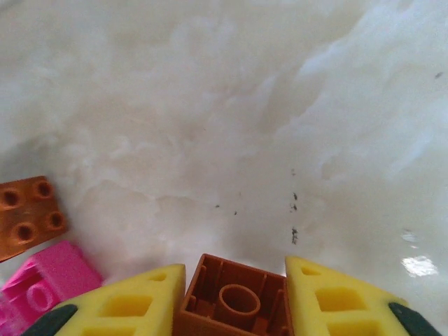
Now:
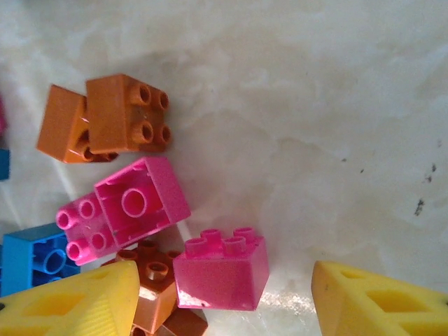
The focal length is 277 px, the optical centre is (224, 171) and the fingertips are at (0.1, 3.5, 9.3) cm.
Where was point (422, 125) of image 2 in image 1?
[273, 158]
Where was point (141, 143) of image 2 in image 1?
[24, 244]
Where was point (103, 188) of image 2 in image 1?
[8, 291]
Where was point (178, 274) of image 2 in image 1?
out of view
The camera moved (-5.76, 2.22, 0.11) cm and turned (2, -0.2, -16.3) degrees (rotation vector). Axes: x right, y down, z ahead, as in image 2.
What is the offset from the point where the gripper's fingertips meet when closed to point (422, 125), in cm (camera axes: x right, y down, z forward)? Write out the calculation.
Match in image 1: (273, 158)
Lens distortion: small
Without the rotation = (273, 158) rotated by (-2, 0.2, 16.3) degrees = (274, 182)
Shift in x = 274 - 422 = -148 px
Pixels from centre = 274 - 224 = 50 px
Depth = (focal length * move right - pixels from centre * move ahead) / shift = (277 * (-5.76) - 50 * 0.11) / (-148) = (-1595.52 - 5.5) / (-148) = -1601.02 / (-148) = 10.8 cm
Right of the camera = (x - centre x) * depth / focal length = (422 - 224) * 10.8 / 277 = 7.7 cm
Down from the camera = (y - centre y) * depth / focal length = (125 - 171) * 10.8 / 277 = -1.8 cm
Offset = (right, down, depth) - fingertips = (7.7, -1.8, 10.8) - (0.1, 3.5, 9.3) = (7.6, -5.3, 1.5) cm
Would closing now pinch that exact spot? no
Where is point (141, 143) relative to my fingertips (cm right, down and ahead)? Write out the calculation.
Match in image 1: (24, 244)
Lens distortion: small
Without the rotation = (24, 244) rotated by (-2, 0.2, 16.3) degrees = (10, 195)
Shift in x = 10 - 141 = -131 px
Pixels from centre = 10 - 224 = -214 px
Depth = (focal length * move right - pixels from centre * move ahead) / shift = (277 * (-5.76) - (-214) * 0.11) / (-131) = (-1595.52 - (-23.54)) / (-131) = -1571.98 / (-131) = 12.0 cm
Right of the camera = (x - centre x) * depth / focal length = (141 - 224) * 12.0 / 277 = -3.6 cm
Down from the camera = (y - centre y) * depth / focal length = (143 - 171) * 12.0 / 277 = -1.2 cm
Offset = (right, down, depth) - fingertips = (-3.6, -1.2, 12.0) - (0.1, 3.5, 9.3) = (-3.7, -4.7, 2.7) cm
Would closing now pinch that exact spot? no
